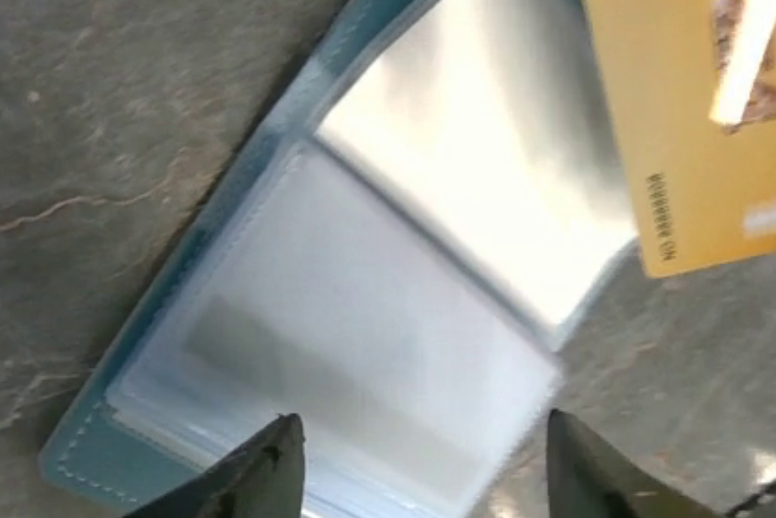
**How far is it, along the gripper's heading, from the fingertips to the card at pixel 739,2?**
50 mm in the pointing direction.

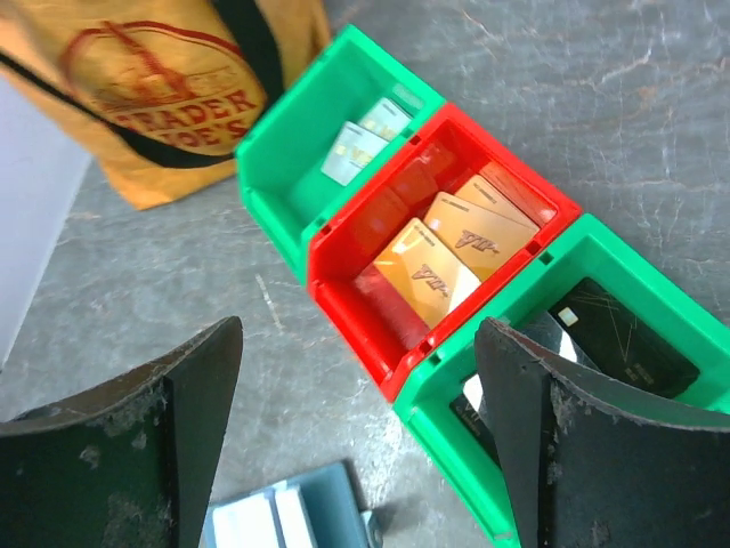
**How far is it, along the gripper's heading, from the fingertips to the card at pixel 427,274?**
149 mm in the pointing direction.

